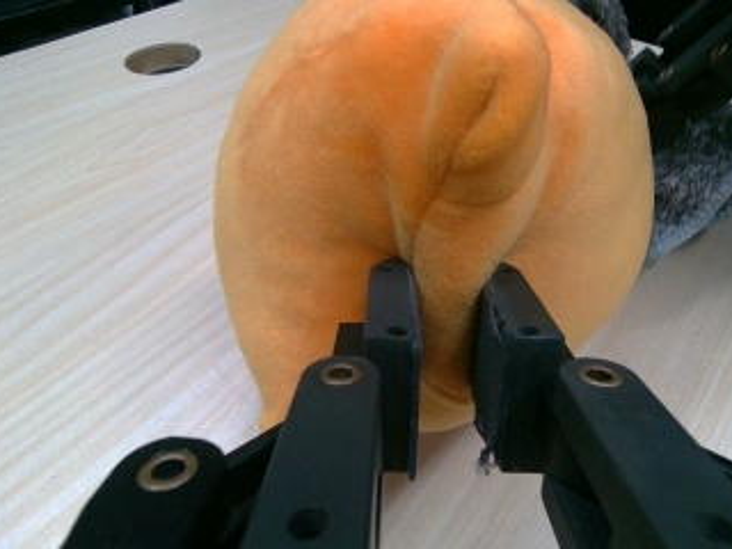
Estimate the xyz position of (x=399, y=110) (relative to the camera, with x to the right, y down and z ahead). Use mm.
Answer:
(7, -32, 95)

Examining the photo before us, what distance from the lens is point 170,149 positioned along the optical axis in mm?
269

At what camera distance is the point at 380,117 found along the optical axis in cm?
9.7

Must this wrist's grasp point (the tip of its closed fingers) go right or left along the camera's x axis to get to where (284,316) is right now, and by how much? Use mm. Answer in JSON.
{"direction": "left", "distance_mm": 35}

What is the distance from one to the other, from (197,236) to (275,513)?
18.8cm

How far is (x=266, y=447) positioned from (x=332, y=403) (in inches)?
0.47

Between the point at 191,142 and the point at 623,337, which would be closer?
the point at 623,337

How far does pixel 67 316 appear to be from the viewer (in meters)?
0.193

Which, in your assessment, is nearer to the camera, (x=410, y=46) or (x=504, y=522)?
(x=410, y=46)

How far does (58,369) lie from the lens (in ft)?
0.584

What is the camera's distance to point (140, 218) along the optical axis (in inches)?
9.09

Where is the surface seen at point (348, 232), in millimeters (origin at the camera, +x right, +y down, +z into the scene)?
(-3, -8, 97)

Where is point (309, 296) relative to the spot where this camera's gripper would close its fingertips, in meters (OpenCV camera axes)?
(-0.029, -0.003, -0.006)

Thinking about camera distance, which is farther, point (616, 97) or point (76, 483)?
point (76, 483)

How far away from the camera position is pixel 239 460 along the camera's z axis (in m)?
0.065

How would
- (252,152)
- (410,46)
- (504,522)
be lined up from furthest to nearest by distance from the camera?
(504,522)
(252,152)
(410,46)

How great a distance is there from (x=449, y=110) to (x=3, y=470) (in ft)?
0.540

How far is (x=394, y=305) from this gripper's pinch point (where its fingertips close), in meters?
0.032

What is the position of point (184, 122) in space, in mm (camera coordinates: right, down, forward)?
(-102, -86, 288)

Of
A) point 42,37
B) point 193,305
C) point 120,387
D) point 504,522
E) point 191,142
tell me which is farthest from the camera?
point 42,37

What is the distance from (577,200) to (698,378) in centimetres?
10.4

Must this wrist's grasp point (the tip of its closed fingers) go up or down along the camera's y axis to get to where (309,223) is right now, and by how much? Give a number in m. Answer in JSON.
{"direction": "up", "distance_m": 0.018}

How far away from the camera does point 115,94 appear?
0.311 metres

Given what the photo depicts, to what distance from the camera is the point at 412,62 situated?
81 mm

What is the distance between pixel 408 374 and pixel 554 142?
5.8 centimetres

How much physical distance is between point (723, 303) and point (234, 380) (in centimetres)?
18.9

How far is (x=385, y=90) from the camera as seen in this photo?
9.5 cm
